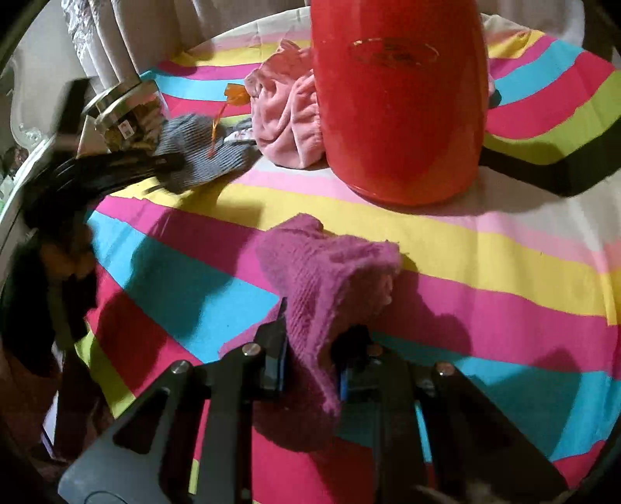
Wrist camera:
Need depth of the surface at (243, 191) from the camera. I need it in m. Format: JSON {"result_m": 0.221}
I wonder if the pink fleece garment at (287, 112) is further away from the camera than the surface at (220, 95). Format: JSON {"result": false}
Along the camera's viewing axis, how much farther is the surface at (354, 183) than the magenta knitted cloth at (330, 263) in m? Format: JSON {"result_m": 0.078}
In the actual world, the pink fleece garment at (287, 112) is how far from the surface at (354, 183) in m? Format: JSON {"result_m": 0.101}
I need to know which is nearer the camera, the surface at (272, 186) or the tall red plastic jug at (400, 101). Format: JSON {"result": "tall red plastic jug at (400, 101)"}
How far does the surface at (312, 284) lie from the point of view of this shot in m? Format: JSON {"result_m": 0.091}
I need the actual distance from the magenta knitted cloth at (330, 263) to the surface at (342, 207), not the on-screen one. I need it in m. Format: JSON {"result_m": 0.101}
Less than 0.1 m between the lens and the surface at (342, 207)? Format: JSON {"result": false}
